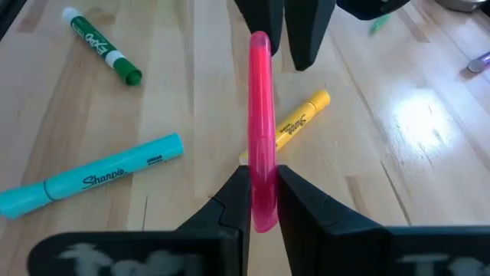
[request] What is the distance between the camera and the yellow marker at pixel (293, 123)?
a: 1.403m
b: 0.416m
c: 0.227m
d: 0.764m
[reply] c
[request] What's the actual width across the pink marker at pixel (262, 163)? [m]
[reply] 0.012m.
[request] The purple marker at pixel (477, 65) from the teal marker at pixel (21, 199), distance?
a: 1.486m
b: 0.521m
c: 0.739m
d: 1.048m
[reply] b
